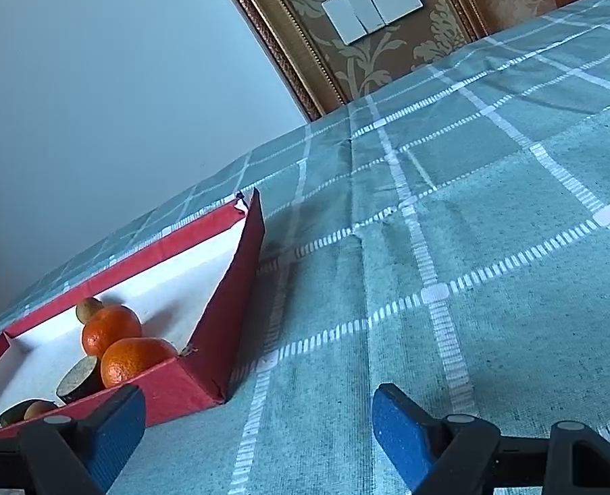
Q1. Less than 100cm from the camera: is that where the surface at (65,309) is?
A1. Yes

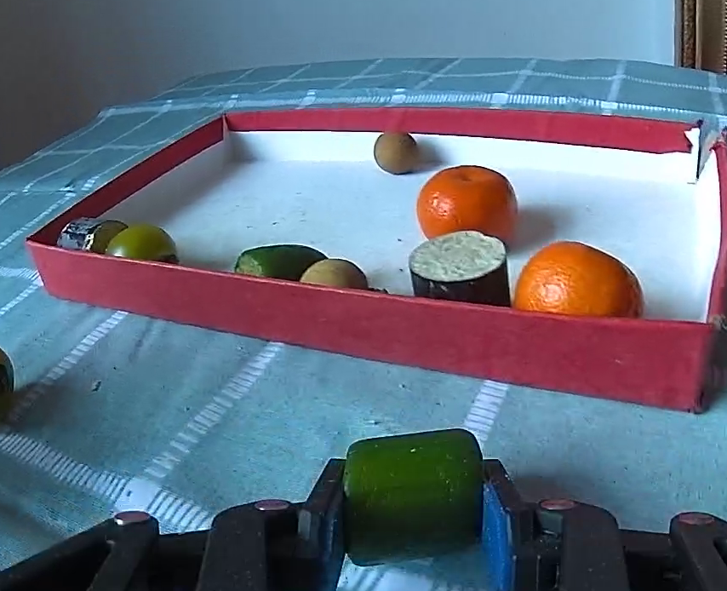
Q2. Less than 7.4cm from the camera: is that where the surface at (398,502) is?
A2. No

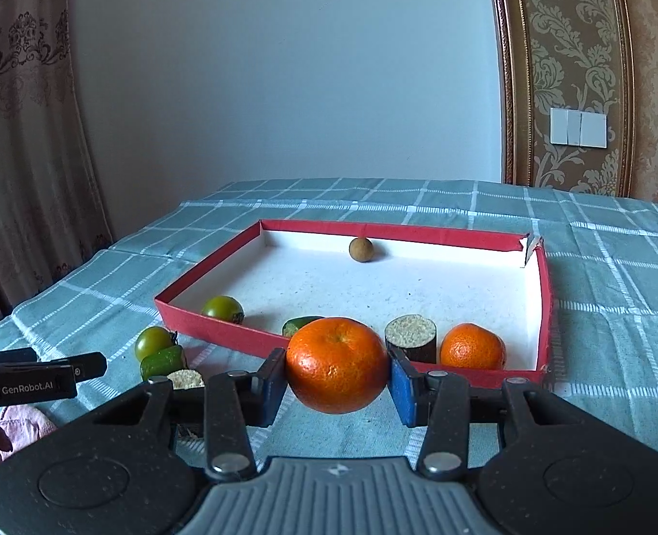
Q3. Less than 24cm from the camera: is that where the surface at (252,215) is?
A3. No

